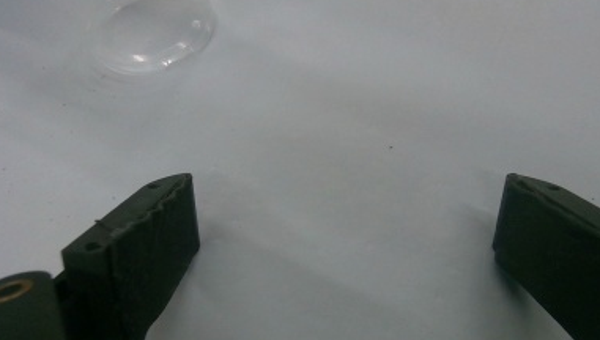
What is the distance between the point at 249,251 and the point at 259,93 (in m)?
0.06

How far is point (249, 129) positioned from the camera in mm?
119

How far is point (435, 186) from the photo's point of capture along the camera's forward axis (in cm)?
10.8

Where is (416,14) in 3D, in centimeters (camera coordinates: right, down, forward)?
(5.0, -6.7, 14.4)

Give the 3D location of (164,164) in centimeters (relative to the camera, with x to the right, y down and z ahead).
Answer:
(-4.4, -0.2, 11.4)

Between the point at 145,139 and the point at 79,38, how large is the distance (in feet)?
0.20

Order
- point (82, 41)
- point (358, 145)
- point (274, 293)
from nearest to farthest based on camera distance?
point (274, 293) < point (358, 145) < point (82, 41)

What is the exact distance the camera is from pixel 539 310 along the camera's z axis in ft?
0.30

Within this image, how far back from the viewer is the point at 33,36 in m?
0.14

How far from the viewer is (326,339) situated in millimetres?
89

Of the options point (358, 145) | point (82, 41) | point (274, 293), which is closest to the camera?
point (274, 293)

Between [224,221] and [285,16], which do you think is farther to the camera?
[285,16]

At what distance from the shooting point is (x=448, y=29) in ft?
0.46

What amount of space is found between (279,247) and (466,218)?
0.06m

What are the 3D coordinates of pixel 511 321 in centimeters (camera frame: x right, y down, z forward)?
(5.6, 4.1, 8.9)

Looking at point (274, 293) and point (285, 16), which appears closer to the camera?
point (274, 293)

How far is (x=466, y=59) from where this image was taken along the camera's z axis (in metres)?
0.13

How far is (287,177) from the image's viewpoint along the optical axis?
11.1cm

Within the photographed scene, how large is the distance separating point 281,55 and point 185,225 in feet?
0.27

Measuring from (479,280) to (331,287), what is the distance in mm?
42

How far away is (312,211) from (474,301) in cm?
5.1

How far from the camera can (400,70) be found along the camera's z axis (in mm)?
130
